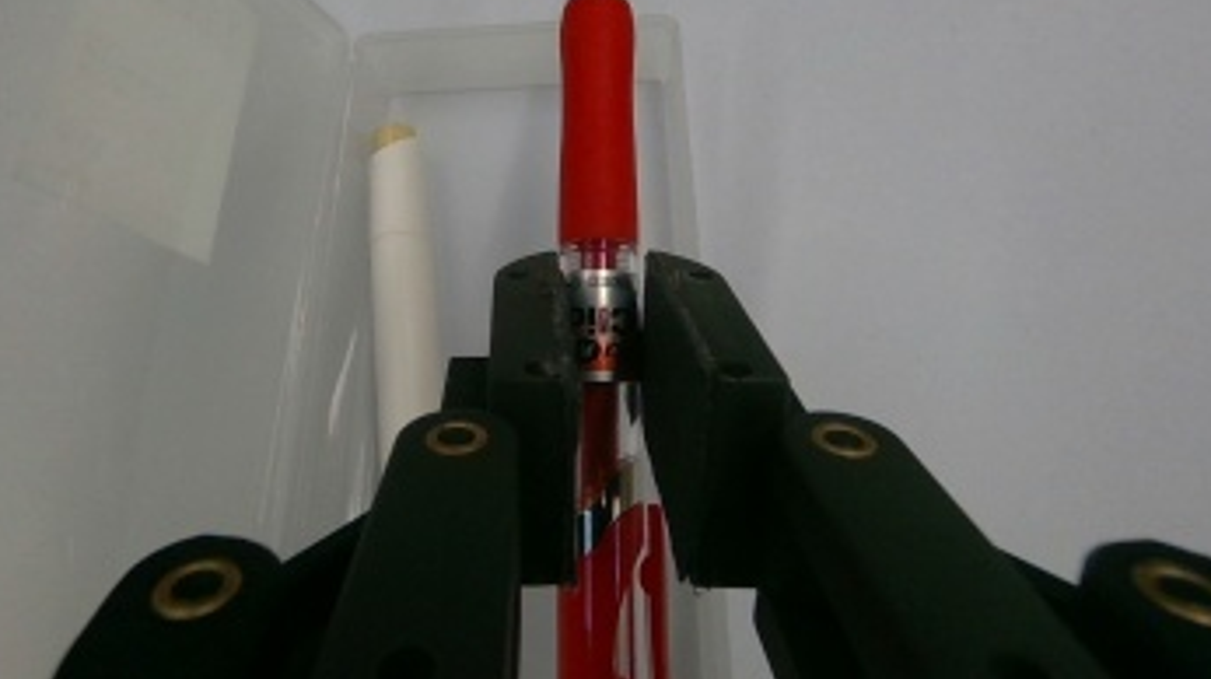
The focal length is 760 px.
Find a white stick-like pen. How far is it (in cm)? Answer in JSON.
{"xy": [404, 278], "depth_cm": 15.6}
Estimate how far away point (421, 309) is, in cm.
15.4
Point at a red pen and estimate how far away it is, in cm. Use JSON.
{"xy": [610, 610], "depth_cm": 8.5}
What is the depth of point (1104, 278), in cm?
15.0
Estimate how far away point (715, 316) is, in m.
0.083
